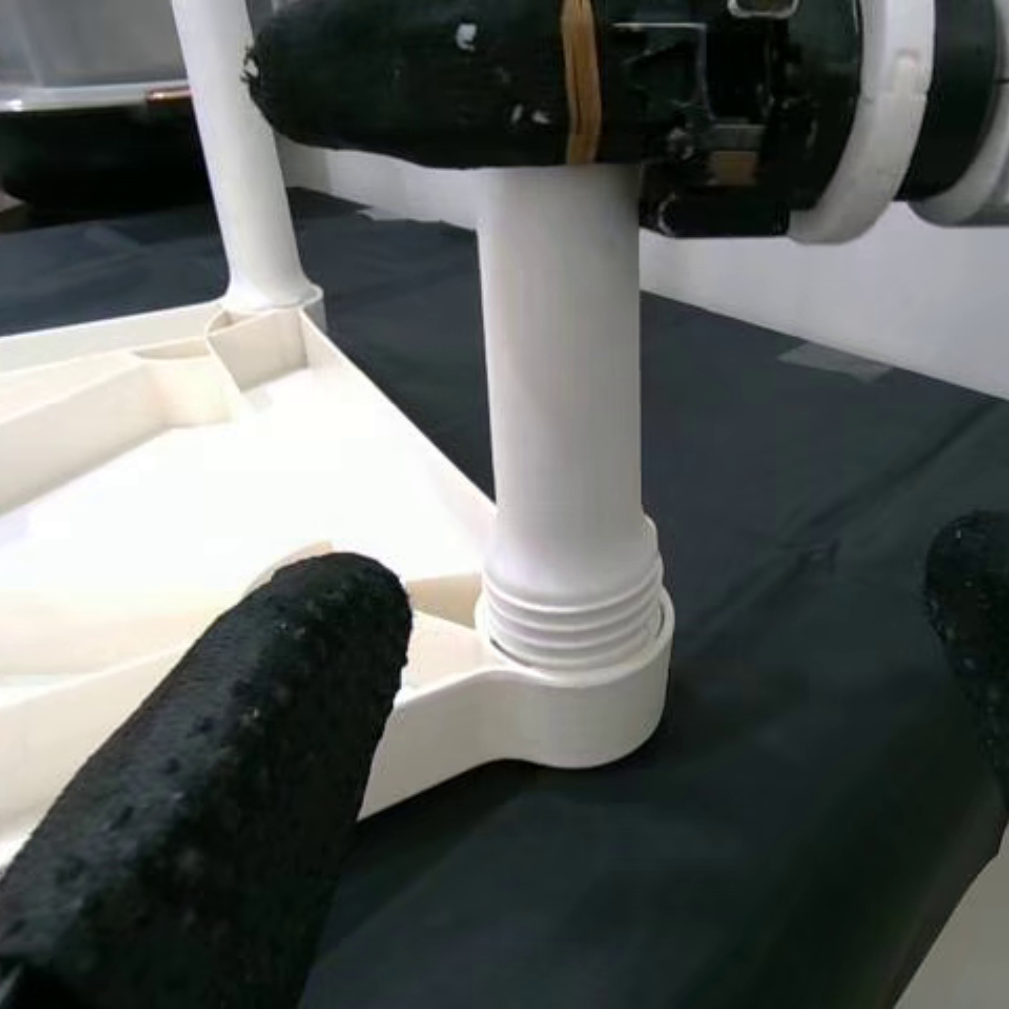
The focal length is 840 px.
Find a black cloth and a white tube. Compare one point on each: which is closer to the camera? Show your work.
Black cloth: at (778, 856), depth ~ 22.0 cm
White tube: at (268, 278), depth ~ 47.8 cm
Compare the depths: 22.0 < 47.8
Answer: black cloth
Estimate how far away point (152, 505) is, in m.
0.34
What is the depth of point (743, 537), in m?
0.35
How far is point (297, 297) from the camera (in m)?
0.48
